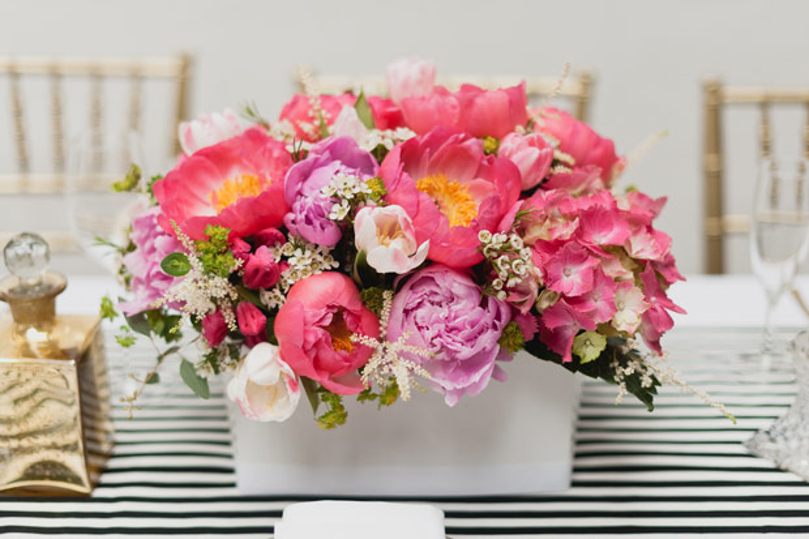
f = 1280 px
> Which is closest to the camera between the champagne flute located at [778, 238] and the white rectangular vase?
That's the white rectangular vase.
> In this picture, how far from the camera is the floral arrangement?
Its depth is about 35.9 inches.
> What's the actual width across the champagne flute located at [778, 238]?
Around 2.1 inches, I'd say.
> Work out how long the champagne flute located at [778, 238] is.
It comes to about 7.8 inches.
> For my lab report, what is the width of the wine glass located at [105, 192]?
I'd say 3.1 inches.
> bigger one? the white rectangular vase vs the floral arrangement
my pick is the floral arrangement
